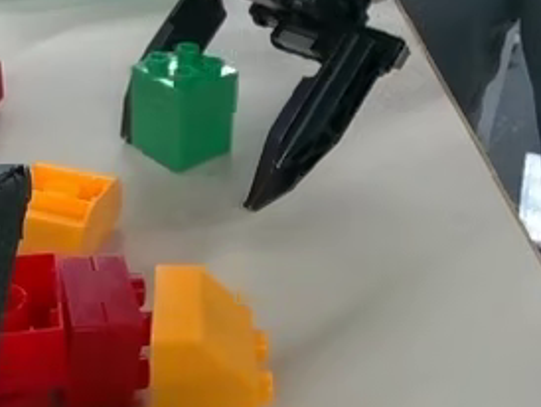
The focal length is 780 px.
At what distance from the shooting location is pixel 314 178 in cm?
32.8

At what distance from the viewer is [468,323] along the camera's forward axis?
26.3cm

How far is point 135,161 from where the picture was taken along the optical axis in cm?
32.3

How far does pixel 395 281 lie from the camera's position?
0.907 ft

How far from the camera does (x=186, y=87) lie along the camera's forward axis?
1.001 ft

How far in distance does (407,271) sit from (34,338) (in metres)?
0.139

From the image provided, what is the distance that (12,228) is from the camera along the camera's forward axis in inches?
3.78

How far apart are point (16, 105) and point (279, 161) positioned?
0.142 m

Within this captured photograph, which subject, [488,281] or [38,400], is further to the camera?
[488,281]

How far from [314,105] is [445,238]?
72 millimetres

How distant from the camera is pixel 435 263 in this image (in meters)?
0.288

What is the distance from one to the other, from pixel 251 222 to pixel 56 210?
0.074 metres

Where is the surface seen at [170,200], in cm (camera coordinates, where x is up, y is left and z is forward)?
(0.1, 3.9, 30.1)

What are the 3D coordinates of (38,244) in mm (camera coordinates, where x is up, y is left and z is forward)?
(-13, 77, 258)

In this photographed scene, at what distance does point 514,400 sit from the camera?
0.773 feet

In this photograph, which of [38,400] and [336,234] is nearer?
[38,400]

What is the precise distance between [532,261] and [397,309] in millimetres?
67

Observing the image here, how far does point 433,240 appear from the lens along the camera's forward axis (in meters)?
0.301

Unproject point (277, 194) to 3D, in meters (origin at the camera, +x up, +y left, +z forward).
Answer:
(0.004, -0.002, 0.290)

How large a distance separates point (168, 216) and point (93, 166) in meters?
0.047
